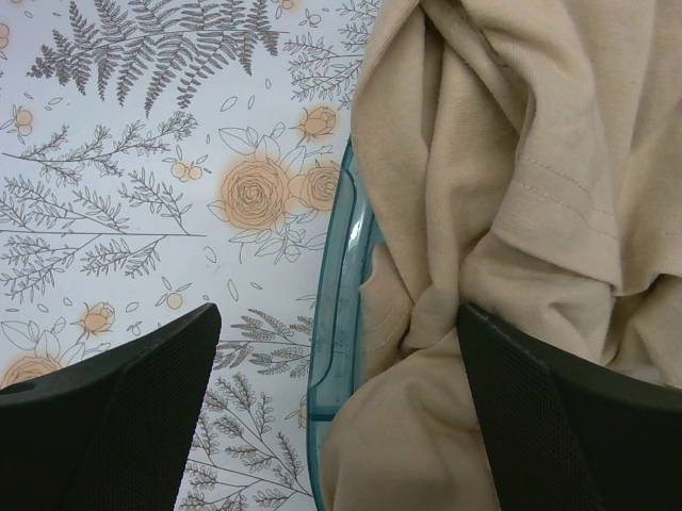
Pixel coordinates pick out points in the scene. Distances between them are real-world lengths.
Prompt: how far the spot at 147,259 from the spot at 578,409
Response: approximately 0.23 metres

Prompt: Find out if the spot at 324,368 is farther than 0.3 metres from the camera
Write 1 for yes and 0 for no.
Response: 0

Prompt: How far does the spot at 75,328 sit from the spot at 324,368?
Response: approximately 0.17 metres

Prompt: please estimate depth for the spot at 75,328
Response: approximately 0.24 metres

Prompt: Is the spot at 578,409 at less than 0.03 metres from the camera? Write 1 for yes and 0 for no.
Response: 0

Prompt: Can you measure the spot at 523,390 to the spot at 244,346?
Response: approximately 0.17 metres

Prompt: How far does the spot at 244,346 lie from the point of view of this shot?
Response: approximately 0.24 metres

